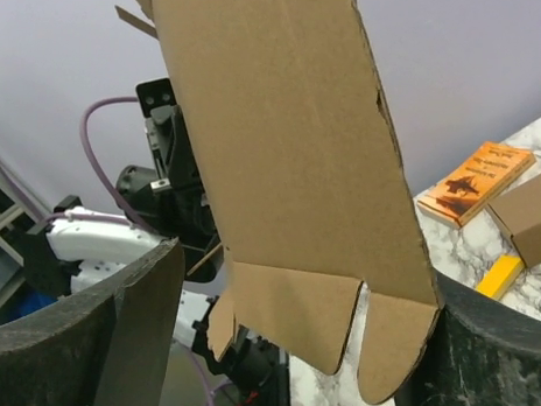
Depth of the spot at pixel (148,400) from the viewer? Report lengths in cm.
About 11.5 cm.
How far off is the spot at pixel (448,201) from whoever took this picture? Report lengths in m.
It's 0.740 m away.
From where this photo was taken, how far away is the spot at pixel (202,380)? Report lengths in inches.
About 30.6 in.
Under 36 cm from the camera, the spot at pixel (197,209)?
No.
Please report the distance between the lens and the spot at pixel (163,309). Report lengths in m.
Its depth is about 0.127 m.
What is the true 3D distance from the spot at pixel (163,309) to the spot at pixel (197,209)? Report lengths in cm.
The distance is about 38.9 cm.
